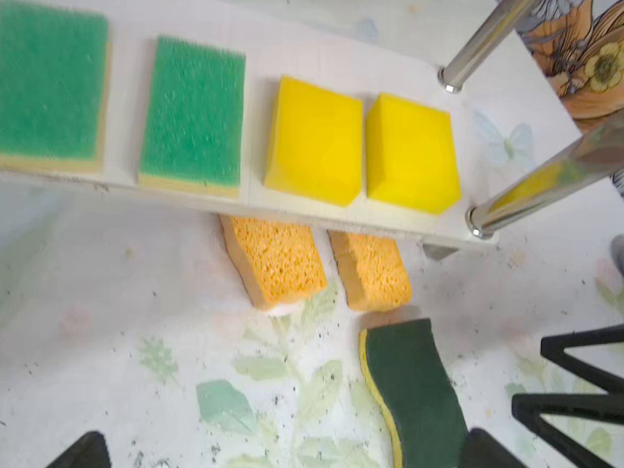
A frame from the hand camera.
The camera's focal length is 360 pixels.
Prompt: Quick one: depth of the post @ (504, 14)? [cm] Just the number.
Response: 33.9

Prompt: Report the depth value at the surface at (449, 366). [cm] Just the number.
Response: 35.3

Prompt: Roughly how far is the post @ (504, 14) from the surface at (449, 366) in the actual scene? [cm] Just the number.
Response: 30.2

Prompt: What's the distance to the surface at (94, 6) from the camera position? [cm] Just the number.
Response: 28.5

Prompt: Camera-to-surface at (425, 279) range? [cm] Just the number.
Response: 38.1

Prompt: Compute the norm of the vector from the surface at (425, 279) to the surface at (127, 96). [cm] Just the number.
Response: 31.2

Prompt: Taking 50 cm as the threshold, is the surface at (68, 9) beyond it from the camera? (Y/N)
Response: N

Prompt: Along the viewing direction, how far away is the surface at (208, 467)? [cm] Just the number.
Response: 24.9

